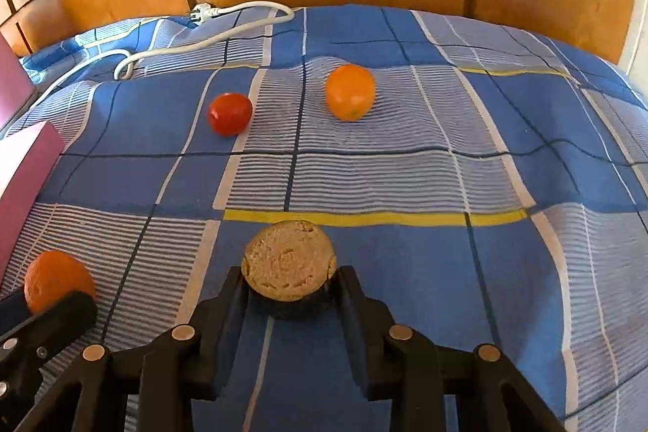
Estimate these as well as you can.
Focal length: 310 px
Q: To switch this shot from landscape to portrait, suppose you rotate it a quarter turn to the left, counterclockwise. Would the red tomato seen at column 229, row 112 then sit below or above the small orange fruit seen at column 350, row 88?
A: below
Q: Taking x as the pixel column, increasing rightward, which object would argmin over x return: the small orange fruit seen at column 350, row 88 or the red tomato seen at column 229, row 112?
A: the red tomato
